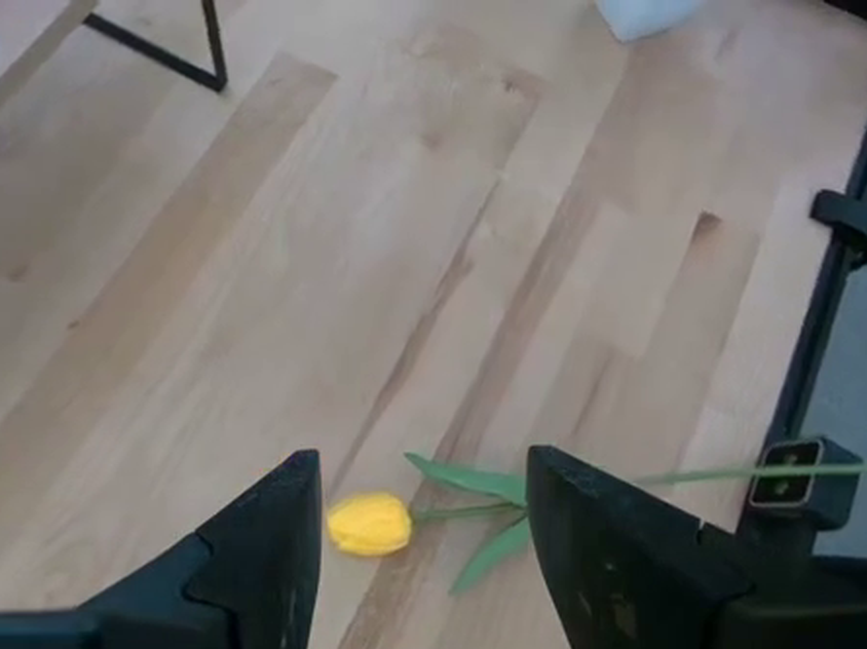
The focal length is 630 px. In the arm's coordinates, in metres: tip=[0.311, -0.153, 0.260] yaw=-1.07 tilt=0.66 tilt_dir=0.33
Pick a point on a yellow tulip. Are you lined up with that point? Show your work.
Yellow tulip: at (367, 519)
Spot straight below the gripper: (318, 528)
Error right in the image ≈ 0.024 m
Error up in the image ≈ 0.004 m
Image right, in the arm's axes = (cos(yaw), sin(yaw)) = (cos(-1.07), sin(-1.07)) = (0.480, -0.877)
Image up, in the arm's axes = (-sin(yaw), cos(yaw)) = (0.877, 0.480)
Move = error right × image right + error up × image up = 0.024 × (0.480, -0.877) + 0.004 × (0.877, 0.480) = (0.015, -0.019) m
Target = tip + move = (0.311, -0.153) + (0.015, -0.019) = (0.326, -0.172) m
Length of the move = √(0.015² + (-0.019)²) = 0.024 m
Lined up (within 0.02 m)? 0.024 ≥ 0.02, so no
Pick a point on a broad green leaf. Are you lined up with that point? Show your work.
Broad green leaf: at (501, 486)
Spot straight below the gripper: (318, 528)
Error right in the image ≈ 0.108 m
Error up in the image ≈ 0.025 m
Image right, in the arm's axes = (cos(yaw), sin(yaw)) = (cos(-1.07), sin(-1.07)) = (0.480, -0.877)
Image up, in the arm's axes = (-sin(yaw), cos(yaw)) = (0.877, 0.480)
Move = error right × image right + error up × image up = 0.108 × (0.480, -0.877) + 0.025 × (0.877, 0.480) = (0.074, -0.083) m
Target = tip + move = (0.311, -0.153) + (0.074, -0.083) = (0.385, -0.236) m
Length of the move = √(0.074² + (-0.083)²) = 0.111 m
Lined up (within 0.02 m)? 0.111 ≥ 0.02, so no
